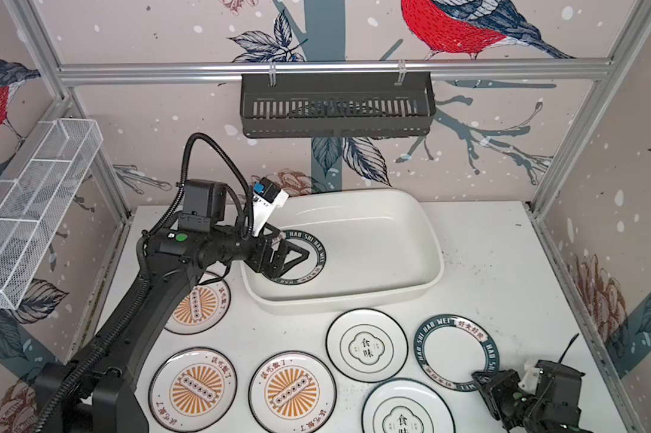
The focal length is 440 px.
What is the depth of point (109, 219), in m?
1.238
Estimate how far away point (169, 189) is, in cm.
122.8
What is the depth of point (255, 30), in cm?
91.1
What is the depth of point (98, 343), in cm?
46.9
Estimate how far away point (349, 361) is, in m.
0.934
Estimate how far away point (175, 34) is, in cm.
91.3
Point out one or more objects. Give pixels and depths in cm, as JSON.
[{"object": "black hanging wire shelf", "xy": [294, 105], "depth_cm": 95.7}]
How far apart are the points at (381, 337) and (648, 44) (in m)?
0.813
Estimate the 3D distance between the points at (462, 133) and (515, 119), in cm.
12.7
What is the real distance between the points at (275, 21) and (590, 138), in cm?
78.8
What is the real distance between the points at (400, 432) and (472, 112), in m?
0.749
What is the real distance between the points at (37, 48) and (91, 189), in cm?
36.7
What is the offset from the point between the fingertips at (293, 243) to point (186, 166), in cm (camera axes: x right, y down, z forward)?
-15.3, -11.3, -15.7
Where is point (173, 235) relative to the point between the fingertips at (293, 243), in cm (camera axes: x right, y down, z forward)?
-15.9, -0.9, -20.1
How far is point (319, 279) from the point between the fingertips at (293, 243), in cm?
27.7
